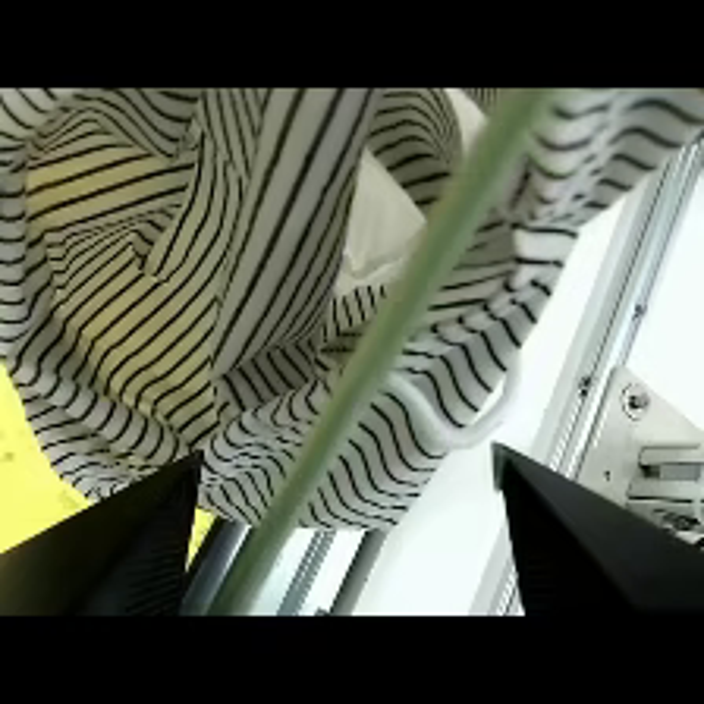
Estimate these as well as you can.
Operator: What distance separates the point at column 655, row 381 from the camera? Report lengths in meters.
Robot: Close to 0.44 m.
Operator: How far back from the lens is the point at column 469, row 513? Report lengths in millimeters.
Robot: It's about 370 mm away.
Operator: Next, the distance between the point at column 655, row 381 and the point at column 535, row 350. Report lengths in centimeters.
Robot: Somewhere around 9 cm.
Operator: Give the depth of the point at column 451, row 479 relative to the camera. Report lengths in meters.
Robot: The camera is 0.37 m from the point at column 451, row 479.
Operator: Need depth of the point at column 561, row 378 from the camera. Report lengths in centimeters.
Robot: Looks like 41 cm.
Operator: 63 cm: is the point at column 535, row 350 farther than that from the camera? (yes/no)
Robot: No
